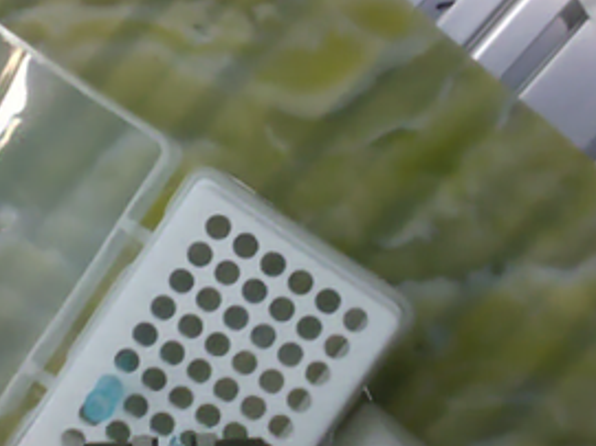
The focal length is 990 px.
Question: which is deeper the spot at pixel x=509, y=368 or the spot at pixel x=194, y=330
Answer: the spot at pixel x=509, y=368

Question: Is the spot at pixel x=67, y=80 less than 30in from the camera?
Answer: yes

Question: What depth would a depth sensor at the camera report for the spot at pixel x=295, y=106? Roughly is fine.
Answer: 14in

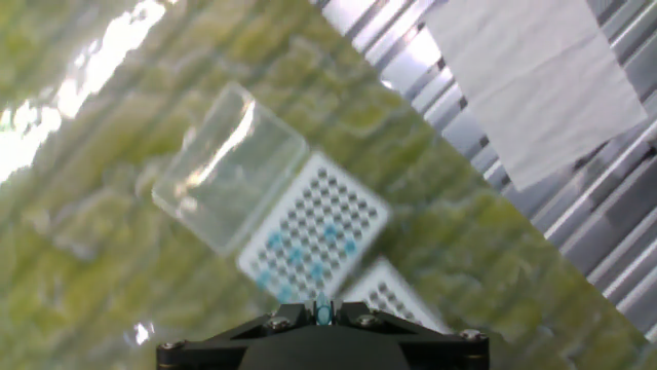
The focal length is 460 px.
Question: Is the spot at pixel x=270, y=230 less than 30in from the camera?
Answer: yes

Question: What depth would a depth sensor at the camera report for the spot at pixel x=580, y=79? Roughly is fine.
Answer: 17in

